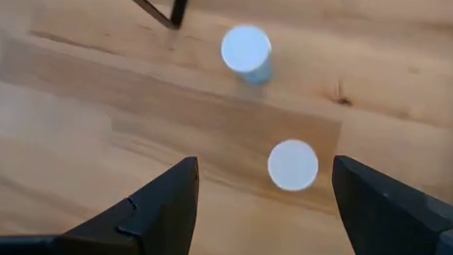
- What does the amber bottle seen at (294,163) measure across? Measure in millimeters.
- 26 millimeters
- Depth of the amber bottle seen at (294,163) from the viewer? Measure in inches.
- 6.5 inches
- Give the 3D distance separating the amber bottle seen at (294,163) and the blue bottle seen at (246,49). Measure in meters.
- 0.066 meters
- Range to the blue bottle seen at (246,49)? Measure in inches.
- 6.8 inches
